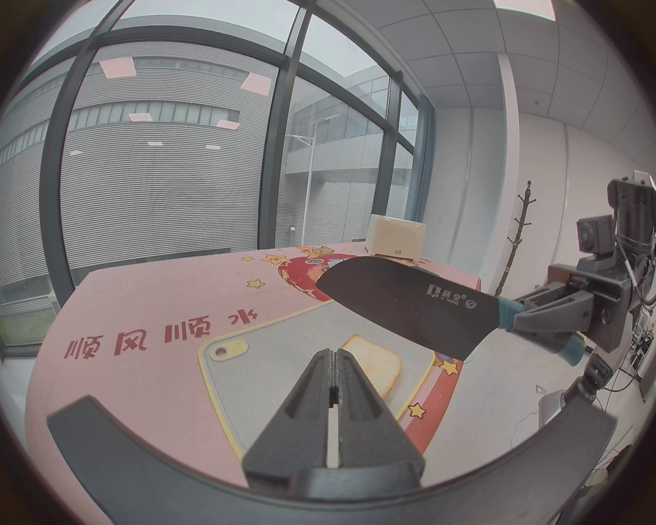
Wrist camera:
Q1. The bread at pixel <373, 362> — depth?
A. 359 mm B. 182 mm
A1. B.

Q2. Judge whether point <291, 205> lies more than 620 mm away from the camera.
A. No B. Yes
A2. B.

Q3. Tell me the distance from the viewpoint to point <230, 263>.
A. 1600 mm B. 658 mm C. 422 mm D. 1026 mm
A3. C.

Q4. Looking at this photo, what's the depth of point <211, 212>?
A. 614 mm B. 996 mm
A4. B.

Q5. Give an estimate of the distance between point <449, 181> and the bread at pixel <373, 362>.
A. 3068 mm B. 5196 mm
A5. A.

Q6. In terms of distance to the camera, which is greater: point <427, 134> or point <363, 333>?
A. point <427, 134> B. point <363, 333>
A6. A.

Q7. Report the depth value at point <449, 181>.
A. 4014 mm B. 2258 mm
A7. B.

Q8. What is the distance between the camera and point <220, 369>?
A. 152 mm B. 300 mm C. 593 mm
A8. A.

